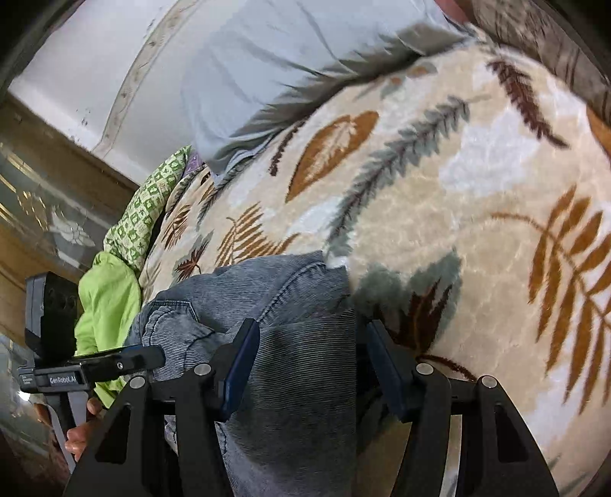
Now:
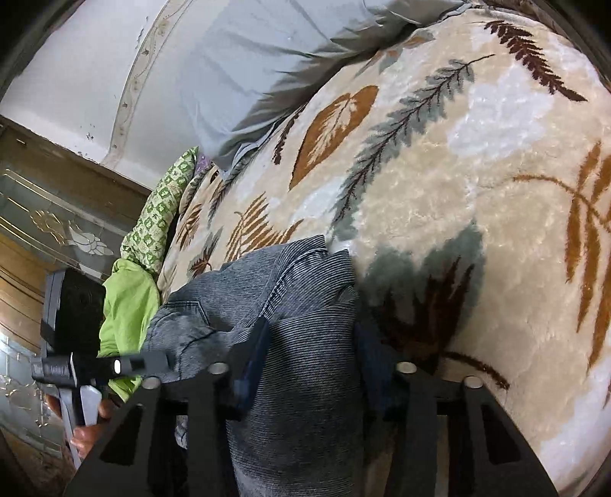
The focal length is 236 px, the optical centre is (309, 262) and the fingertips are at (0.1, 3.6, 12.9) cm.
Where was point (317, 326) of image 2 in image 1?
[322, 331]
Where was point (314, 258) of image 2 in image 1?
[315, 271]
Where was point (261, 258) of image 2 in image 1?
[260, 266]
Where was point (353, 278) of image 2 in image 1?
[348, 291]
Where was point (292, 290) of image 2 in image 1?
[296, 298]
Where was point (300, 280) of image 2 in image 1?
[304, 290]
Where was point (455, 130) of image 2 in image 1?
[446, 166]
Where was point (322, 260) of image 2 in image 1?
[323, 273]
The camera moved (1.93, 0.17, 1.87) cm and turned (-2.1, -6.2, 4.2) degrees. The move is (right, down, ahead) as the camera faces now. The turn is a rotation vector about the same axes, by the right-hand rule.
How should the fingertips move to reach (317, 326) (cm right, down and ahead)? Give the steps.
Match in image 1: (322, 331)
Lens distortion: small
With the camera's turn undone = (322, 331) rotated by (2.1, 6.2, -4.2) degrees = (352, 320)
Disparity in x = 352 - 317 = 35 px
Pixels from centre = 352 - 309 = 43 px
Depth = (focal length * move right - pixels from centre * move ahead) / disparity = (236 * 1.93 - 43 * 1.87) / 35 = (455.48 - 80.41) / 35 = 375.07 / 35 = 10.7 cm
Right of the camera = (x - centre x) * depth / focal length = (317 - 309) * 10.7 / 236 = 0.4 cm
Down from the camera = (y - centre y) * depth / focal length = (326 - 262) * 10.7 / 236 = 2.9 cm
Offset = (right, down, depth) - fingertips = (0.4, 2.9, 10.7) - (0.1, 3.6, 12.9) = (0.3, -0.7, -2.2) cm
Between the fingers? maybe
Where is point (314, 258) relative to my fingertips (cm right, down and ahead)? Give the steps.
Match in image 1: (315, 271)
Lens distortion: small
With the camera's turn undone = (315, 271) rotated by (2.1, 6.2, -4.2) degrees = (341, 261)
Disparity in x = 341 - 314 = 27 px
Pixels from centre = 341 - 309 = 32 px
Depth = (focal length * move right - pixels from centre * move ahead) / disparity = (236 * 1.93 - 32 * 1.87) / 27 = (455.48 - 59.84) / 27 = 395.64 / 27 = 14.7 cm
Right of the camera = (x - centre x) * depth / focal length = (314 - 309) * 14.7 / 236 = 0.3 cm
Down from the camera = (y - centre y) * depth / focal length = (258 - 262) * 14.7 / 236 = -0.2 cm
Offset = (right, down, depth) - fingertips = (0.3, -0.2, 14.7) - (0.1, 3.6, 12.9) = (0.2, -3.8, 1.8) cm
Between the fingers? no
